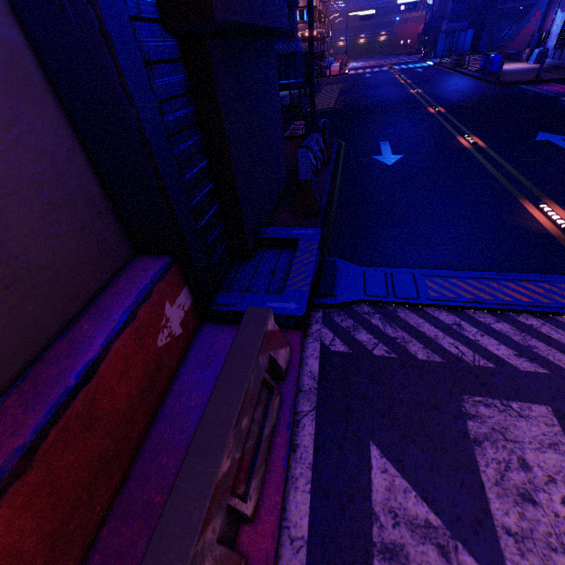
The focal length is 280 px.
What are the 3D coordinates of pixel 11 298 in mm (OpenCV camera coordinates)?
(-2267, 136, 2359)

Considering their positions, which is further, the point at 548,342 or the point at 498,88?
the point at 498,88

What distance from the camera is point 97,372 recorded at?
8.33 feet

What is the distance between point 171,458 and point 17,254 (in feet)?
8.02

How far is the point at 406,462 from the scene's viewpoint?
2.89 m

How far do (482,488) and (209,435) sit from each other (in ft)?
8.53

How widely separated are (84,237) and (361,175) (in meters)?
8.17

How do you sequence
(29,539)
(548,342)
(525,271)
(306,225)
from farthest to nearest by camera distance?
(306,225) → (525,271) → (548,342) → (29,539)

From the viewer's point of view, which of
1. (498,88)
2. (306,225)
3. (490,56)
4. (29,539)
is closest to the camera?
(29,539)

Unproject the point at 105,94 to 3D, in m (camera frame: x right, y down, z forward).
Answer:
(-1.63, -1.73, 2.61)

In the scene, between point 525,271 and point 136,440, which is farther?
point 525,271

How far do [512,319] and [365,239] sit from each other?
294 cm

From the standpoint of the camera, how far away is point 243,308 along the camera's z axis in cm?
423

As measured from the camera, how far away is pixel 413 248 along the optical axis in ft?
18.7

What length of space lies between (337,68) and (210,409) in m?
54.0

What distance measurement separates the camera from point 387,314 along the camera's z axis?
4438 millimetres

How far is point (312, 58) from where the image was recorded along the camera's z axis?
10195mm

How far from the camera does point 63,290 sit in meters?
2.81

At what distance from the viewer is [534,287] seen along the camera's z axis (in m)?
4.47

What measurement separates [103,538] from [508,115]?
61.5ft

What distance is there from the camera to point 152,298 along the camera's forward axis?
10.8ft

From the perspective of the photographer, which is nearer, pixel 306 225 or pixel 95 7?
pixel 95 7

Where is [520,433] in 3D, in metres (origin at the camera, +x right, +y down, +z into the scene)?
(2.52, 1.59, 2.99)
